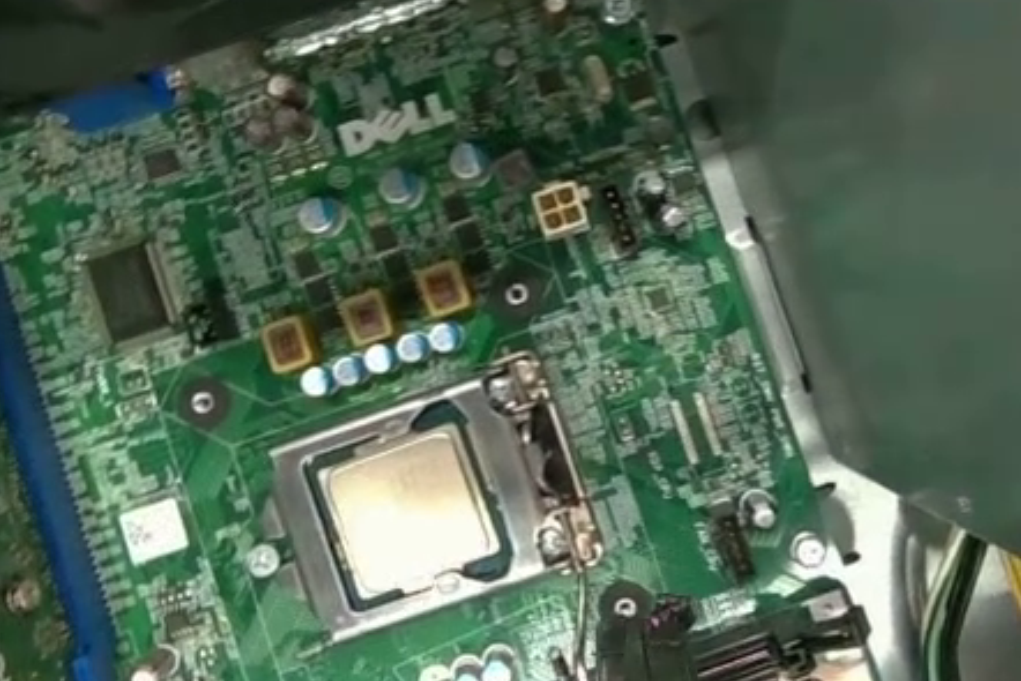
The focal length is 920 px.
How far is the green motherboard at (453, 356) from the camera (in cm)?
20.9
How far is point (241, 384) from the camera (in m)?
0.207
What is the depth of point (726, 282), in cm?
21.1
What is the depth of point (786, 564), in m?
0.207
